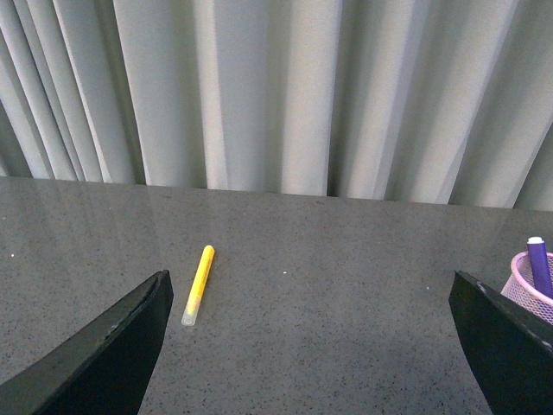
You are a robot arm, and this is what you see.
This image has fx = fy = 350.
the yellow pen left-right relation to gripper: left
the yellow pen offset from the gripper tips along pointing direction (meters): 0.230
Gripper-view vertical move to the yellow pen: down
